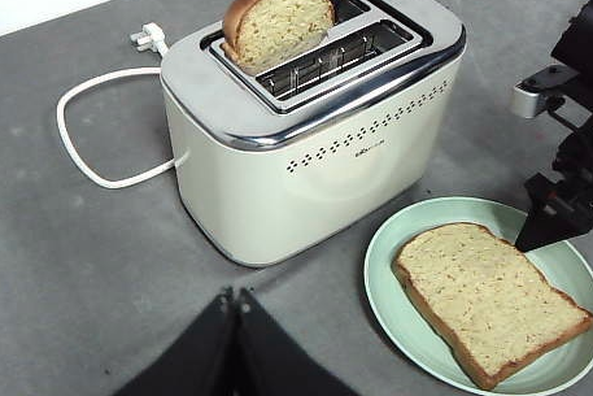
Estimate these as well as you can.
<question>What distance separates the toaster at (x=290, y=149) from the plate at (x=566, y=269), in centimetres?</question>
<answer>29.8 cm</answer>
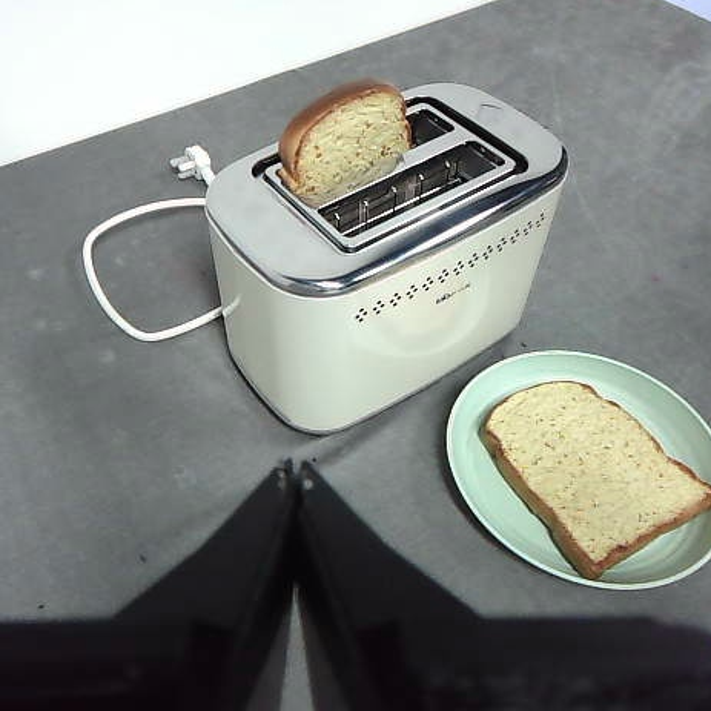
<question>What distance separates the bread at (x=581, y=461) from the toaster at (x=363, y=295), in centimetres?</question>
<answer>21.6 cm</answer>
